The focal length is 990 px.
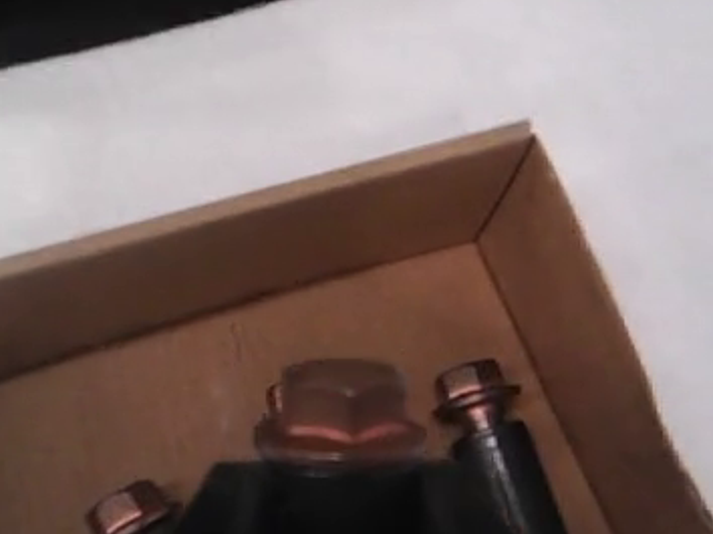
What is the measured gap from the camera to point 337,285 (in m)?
0.298

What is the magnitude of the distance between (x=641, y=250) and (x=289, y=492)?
0.246 meters

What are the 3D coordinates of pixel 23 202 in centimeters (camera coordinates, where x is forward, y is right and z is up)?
(29.0, -9.8, 1.9)

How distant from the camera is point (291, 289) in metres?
0.293

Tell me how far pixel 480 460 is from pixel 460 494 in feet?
0.537

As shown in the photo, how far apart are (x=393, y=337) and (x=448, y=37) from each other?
0.118 meters

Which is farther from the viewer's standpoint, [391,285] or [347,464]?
[391,285]

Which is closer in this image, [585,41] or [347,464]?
[347,464]

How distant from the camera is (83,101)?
311mm

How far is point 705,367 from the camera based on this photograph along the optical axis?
317mm

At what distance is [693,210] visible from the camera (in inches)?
13.33

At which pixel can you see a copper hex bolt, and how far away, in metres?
[325, 408], 0.111 metres

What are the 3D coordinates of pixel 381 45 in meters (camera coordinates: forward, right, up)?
(0.345, 0.009, 0.077)

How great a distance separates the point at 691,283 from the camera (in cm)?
32.8

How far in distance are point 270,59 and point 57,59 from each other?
0.069 metres

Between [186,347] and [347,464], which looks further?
[186,347]

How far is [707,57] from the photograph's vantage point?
1.203 feet

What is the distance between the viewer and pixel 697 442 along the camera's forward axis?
306 mm
